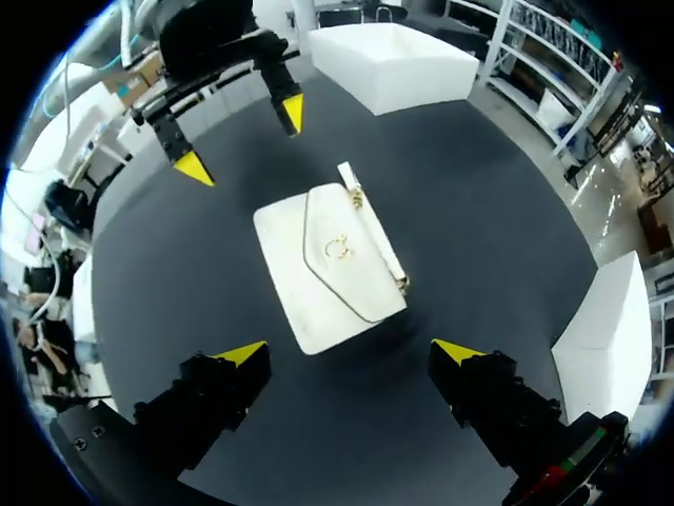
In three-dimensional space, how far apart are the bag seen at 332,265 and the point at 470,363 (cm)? 19.9
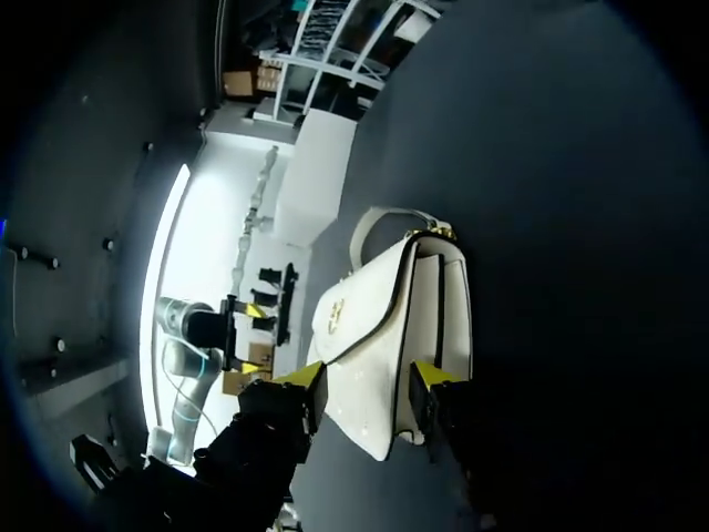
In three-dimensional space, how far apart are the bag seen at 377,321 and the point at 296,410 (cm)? 7.0
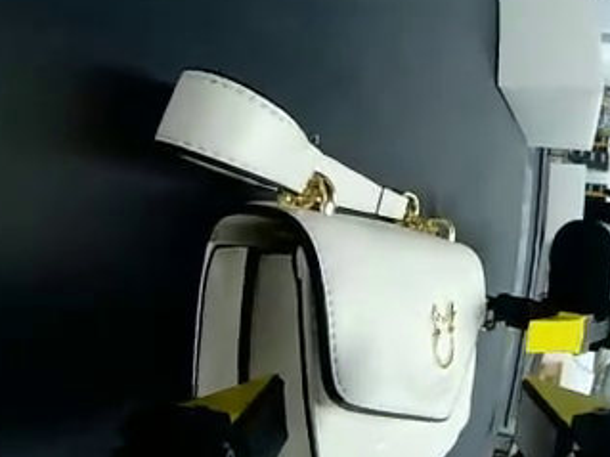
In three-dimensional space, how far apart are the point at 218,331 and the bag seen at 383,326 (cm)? 6.0
